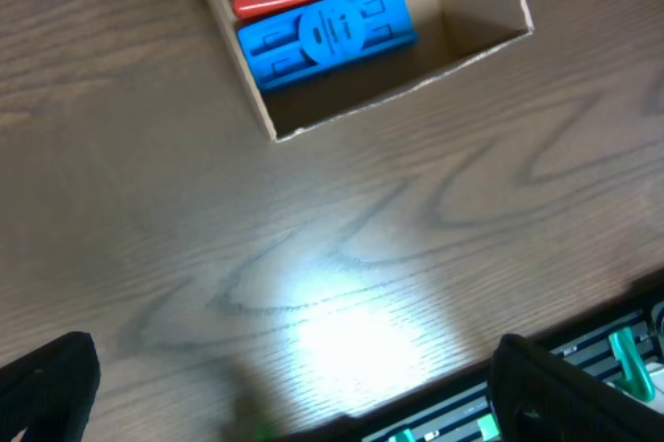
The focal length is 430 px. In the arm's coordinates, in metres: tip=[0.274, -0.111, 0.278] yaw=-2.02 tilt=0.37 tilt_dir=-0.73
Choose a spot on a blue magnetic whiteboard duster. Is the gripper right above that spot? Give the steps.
Blue magnetic whiteboard duster: at (347, 28)
Spot straight below the gripper: (255, 209)
Gap right in the image ~ 0.071 m
Gap up in the image ~ 0.149 m
Image right, in the arm's axes = (cos(yaw), sin(yaw)) = (cos(-2.02), sin(-2.02)) = (-0.434, -0.901)
Image up, in the arm's axes = (-sin(yaw), cos(yaw)) = (0.901, -0.434)
Move = gap right * image right + gap up * image up = 0.071 * (-0.434, -0.901) + 0.149 * (0.901, -0.434) = (0.103, -0.129) m
Goal = tip + move = (0.274, -0.111) + (0.103, -0.129) = (0.377, -0.240) m
Length of the move = sqrt(0.103**2 + (-0.129)**2) = 0.165 m
Lined up (within 0.02 m)? 0.165 >= 0.02, so no
